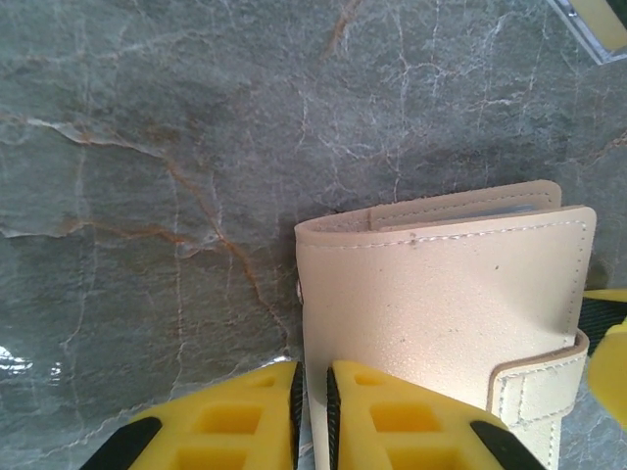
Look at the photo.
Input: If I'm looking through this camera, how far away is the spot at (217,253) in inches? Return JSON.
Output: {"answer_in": 3.5}
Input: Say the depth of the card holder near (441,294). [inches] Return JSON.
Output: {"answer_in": 3.5}
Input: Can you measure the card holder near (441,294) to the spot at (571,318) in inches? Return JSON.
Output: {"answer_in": 1.7}
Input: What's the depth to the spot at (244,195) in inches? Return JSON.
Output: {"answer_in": 3.5}
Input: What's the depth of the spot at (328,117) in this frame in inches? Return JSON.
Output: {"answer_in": 3.6}
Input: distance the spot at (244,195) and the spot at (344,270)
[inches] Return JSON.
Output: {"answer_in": 1.1}
